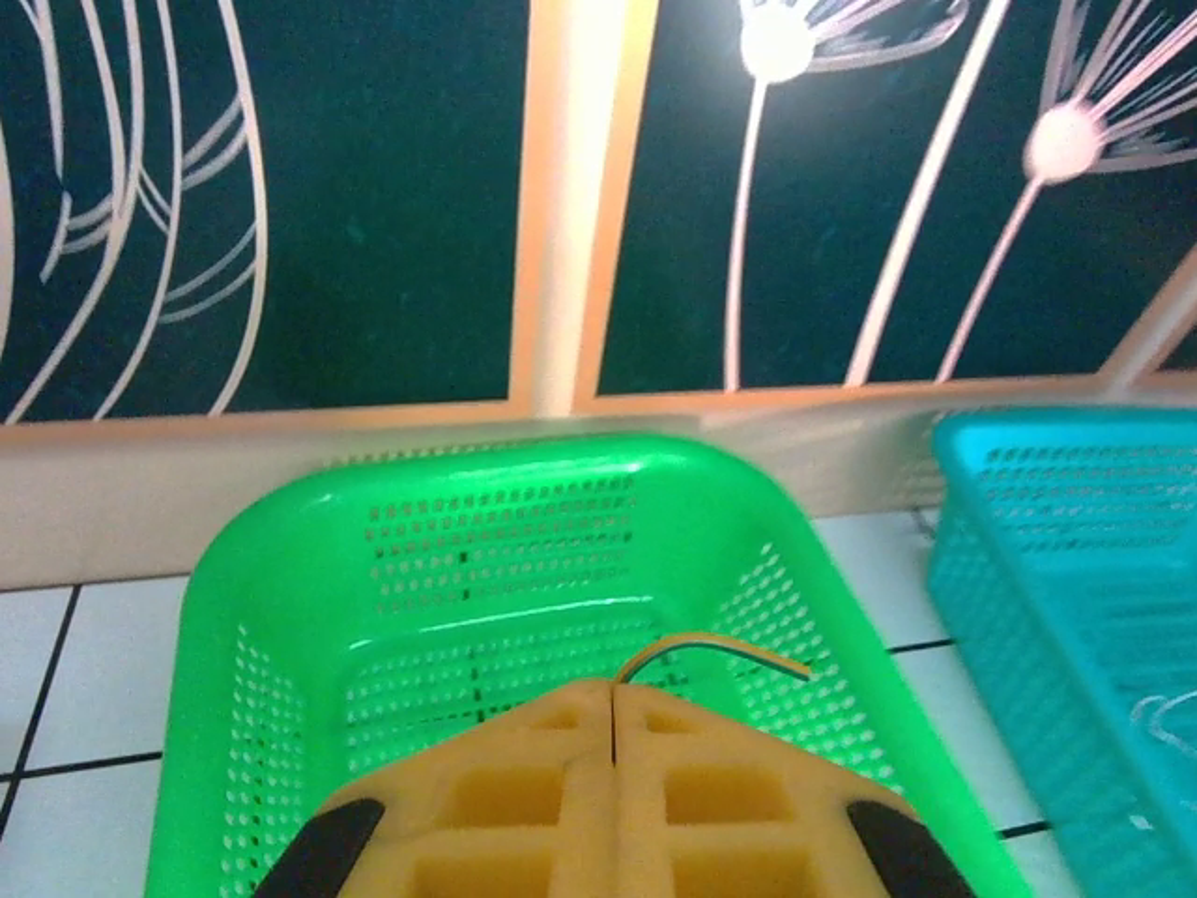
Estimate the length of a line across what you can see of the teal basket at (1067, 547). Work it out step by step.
True size ≈ 22.5 cm
Opposite edges: (1063, 410), (1063, 850)
Size in pixels = 850 − 410 = 440 px
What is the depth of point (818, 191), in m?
0.309
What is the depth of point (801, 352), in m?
0.375
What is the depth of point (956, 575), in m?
0.402
